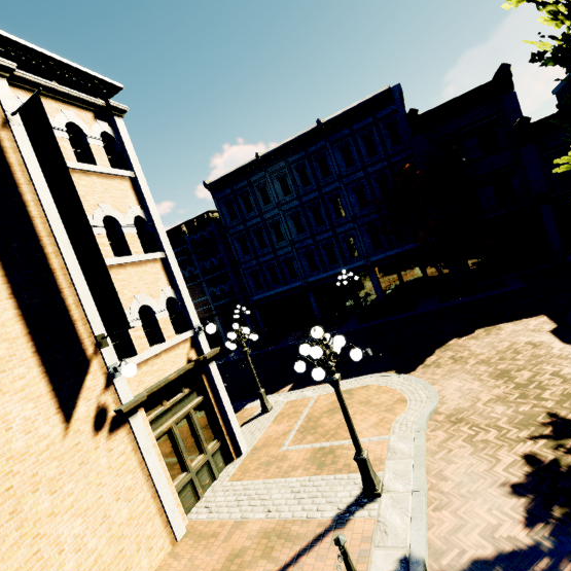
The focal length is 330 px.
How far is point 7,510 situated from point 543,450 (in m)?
9.66

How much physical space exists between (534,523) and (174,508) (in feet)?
23.7

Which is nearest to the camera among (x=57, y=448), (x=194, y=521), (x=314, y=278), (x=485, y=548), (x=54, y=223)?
(x=485, y=548)

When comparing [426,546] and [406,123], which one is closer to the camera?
[426,546]

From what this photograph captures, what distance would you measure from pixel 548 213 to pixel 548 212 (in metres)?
0.06

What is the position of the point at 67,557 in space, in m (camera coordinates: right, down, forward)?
(-3.77, 4.71, 5.84)

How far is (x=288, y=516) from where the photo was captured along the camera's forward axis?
705cm

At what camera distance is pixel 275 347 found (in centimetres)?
2363

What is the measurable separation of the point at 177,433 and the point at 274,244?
18.6 metres

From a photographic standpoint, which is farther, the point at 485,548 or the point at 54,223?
the point at 54,223

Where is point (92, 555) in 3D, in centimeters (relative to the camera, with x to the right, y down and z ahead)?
(-354, 495, 616)

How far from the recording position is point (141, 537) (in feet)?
23.0

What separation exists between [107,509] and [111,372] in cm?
264

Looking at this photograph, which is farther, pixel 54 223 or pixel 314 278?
pixel 314 278

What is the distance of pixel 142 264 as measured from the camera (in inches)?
366

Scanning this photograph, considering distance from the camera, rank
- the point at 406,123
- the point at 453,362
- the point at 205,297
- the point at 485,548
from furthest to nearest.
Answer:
the point at 205,297
the point at 406,123
the point at 453,362
the point at 485,548

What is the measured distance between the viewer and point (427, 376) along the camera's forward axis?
445 inches

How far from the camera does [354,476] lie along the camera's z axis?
24.6 feet

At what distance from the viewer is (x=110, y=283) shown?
277 inches

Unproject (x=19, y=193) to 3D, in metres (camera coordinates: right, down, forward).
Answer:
(-5.44, -1.88, 6.95)

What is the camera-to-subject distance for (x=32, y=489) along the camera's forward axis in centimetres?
571

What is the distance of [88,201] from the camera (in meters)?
8.43

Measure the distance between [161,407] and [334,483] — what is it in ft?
15.4
